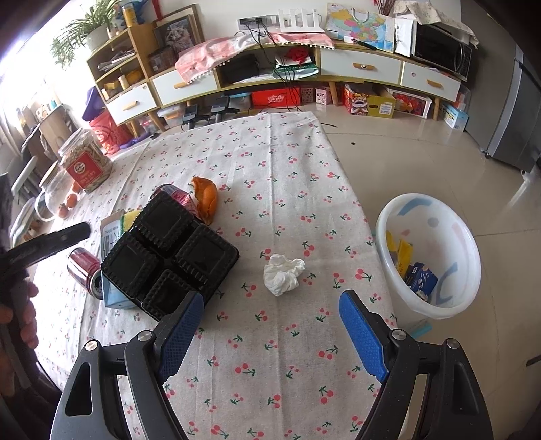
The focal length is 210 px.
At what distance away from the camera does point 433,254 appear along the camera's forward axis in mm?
304

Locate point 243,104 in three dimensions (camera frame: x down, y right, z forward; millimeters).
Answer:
(-781, -168, 1030)

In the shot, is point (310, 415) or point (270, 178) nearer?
point (310, 415)

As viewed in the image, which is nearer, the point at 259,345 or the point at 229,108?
the point at 259,345

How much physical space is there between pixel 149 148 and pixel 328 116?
0.93 meters

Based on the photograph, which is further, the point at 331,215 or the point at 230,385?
the point at 331,215

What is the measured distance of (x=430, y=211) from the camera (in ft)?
0.88

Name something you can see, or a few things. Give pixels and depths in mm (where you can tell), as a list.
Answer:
- white basin (453,216)
- black plastic tray (169,250): 174 mm
- orange peel (206,199): 259 mm
- crumpled tissue (282,274): 194 mm

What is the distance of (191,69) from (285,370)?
1252 mm

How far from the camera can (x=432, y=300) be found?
28.4cm

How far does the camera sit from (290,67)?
2.660 ft

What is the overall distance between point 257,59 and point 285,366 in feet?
4.48

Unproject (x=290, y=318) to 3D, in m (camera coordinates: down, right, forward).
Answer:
(0.076, 0.017, 0.188)

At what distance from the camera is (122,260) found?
153 millimetres

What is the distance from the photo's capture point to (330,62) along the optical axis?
759 millimetres

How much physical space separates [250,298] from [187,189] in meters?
0.20

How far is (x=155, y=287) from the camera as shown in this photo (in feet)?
0.52

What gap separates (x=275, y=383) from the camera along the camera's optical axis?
156 mm
